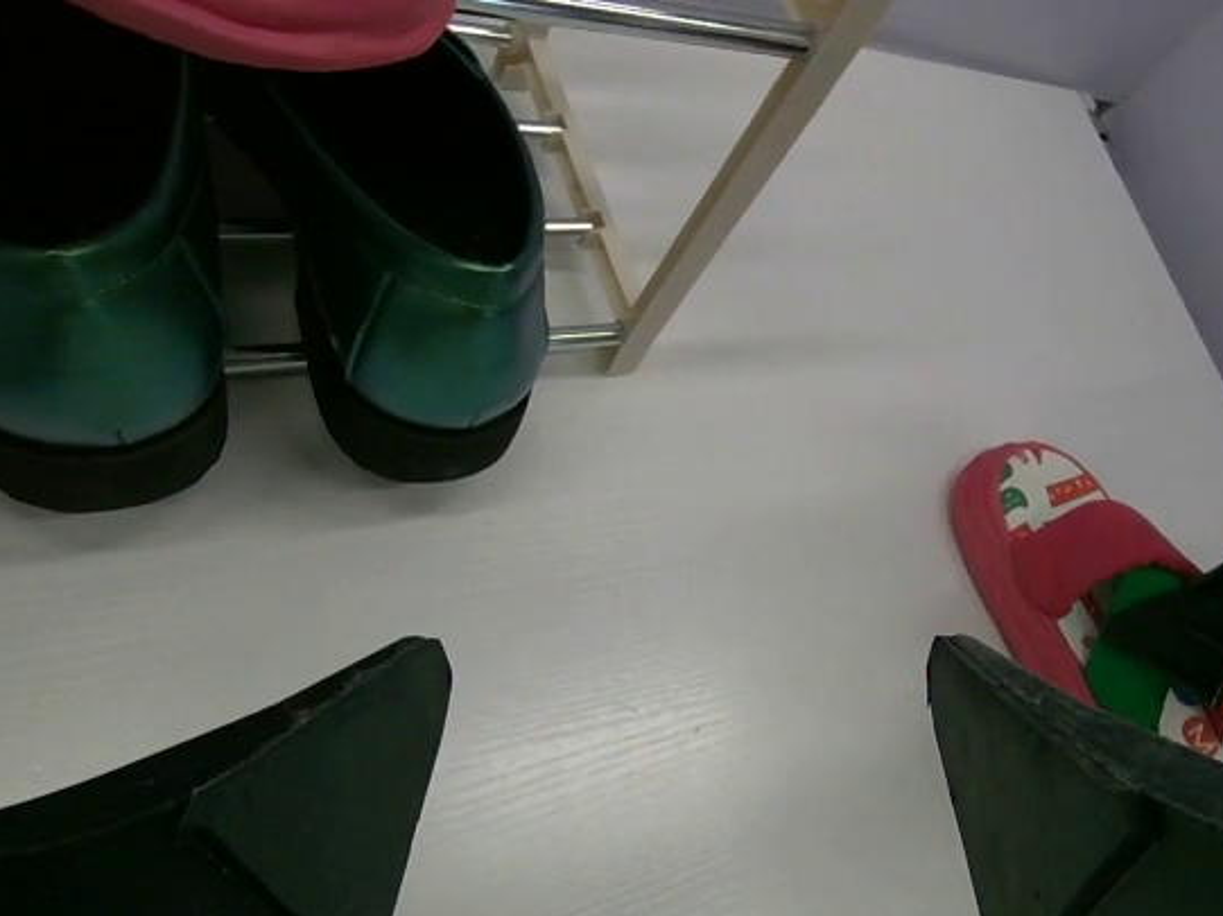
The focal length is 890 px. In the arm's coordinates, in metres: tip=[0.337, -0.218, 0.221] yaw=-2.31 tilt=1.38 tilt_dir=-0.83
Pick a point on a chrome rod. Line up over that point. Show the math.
Chrome rod: pixel (796, 39)
Where the gripper would land: (448, 838)
Error right in the picture ≈ 0.038 m
Error up in the picture ≈ 0.205 m
Picture right, in the arm's axes = (cos(yaw), sin(yaw)) = (cos(-2.31), sin(-2.31)) = (-0.674, -0.739)
Picture up, in the arm's axes = (-sin(yaw), cos(yaw)) = (0.739, -0.674)
Move = error right × picture right + error up × picture up = 0.038 × (-0.674, -0.739) + 0.205 × (0.739, -0.674) = (0.126, -0.166) m
Target = tip + move = (0.337, -0.218) + (0.126, -0.166) = (0.463, -0.384) m
Distance to move = √(0.126² + (-0.166)²) = 0.208 m
Lined up before moving (within 0.02 m)? 0.208 ≥ 0.02, so no
